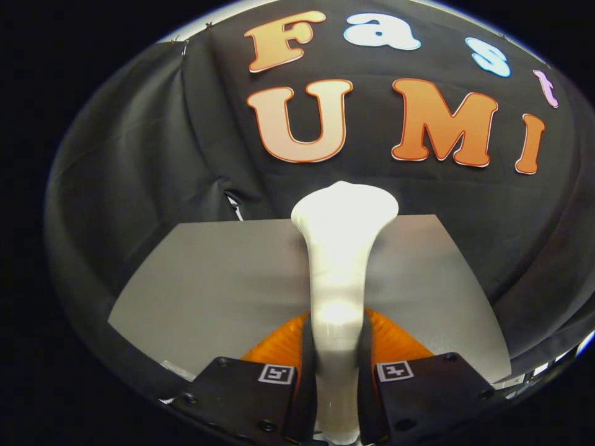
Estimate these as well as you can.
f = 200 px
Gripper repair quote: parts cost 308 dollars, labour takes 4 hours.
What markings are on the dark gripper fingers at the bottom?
Each finger has a small square black-and-white marker on it.
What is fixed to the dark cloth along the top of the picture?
They are cut-out letters spelling "Fast UMI".
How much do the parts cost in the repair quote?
308 dollars
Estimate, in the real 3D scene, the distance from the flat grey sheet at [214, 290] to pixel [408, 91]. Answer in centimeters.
71.3 cm.
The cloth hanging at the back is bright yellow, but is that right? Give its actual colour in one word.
Black
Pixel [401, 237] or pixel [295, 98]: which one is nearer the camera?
Pixel [401, 237].
